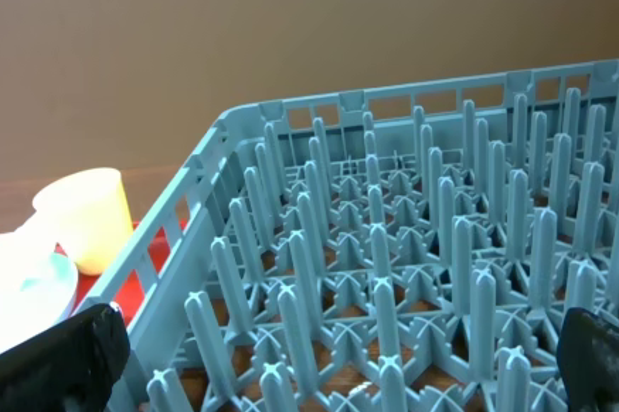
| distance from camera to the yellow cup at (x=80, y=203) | 15.5 inches |
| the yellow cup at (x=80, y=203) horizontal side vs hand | left |
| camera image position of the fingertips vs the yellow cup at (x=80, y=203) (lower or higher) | lower |
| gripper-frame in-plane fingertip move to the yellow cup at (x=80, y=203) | left 8.8 inches; down 5.0 inches |
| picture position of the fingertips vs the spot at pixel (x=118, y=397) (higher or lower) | higher |
